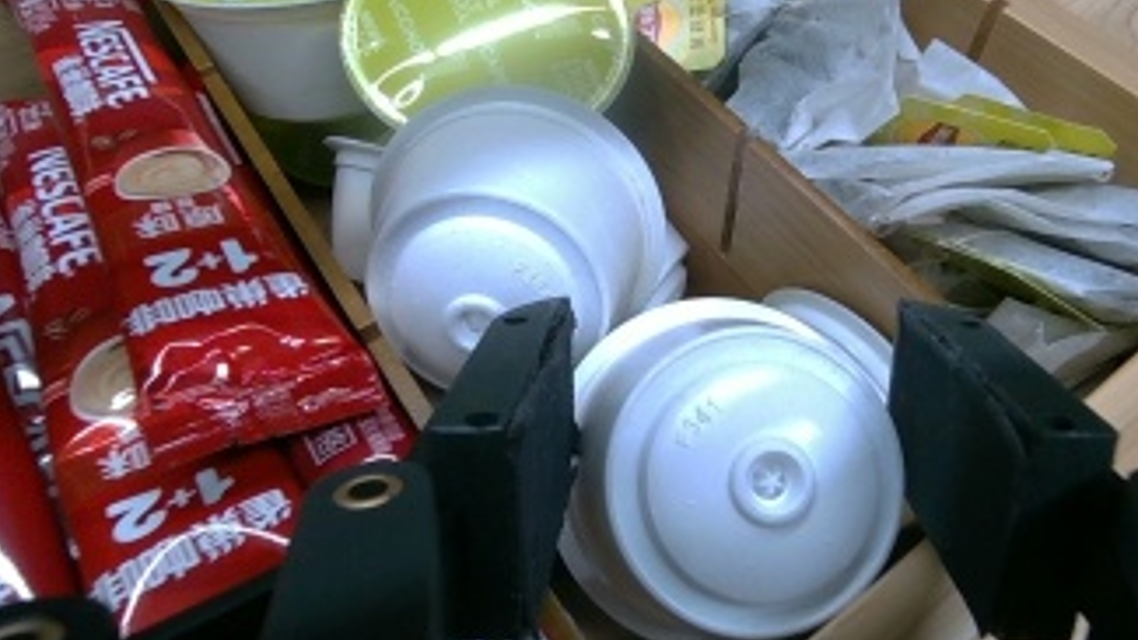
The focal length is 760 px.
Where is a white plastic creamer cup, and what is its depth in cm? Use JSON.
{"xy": [737, 498], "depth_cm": 8.0}
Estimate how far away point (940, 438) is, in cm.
7.9
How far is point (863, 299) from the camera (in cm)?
12.8
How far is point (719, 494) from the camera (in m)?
0.081
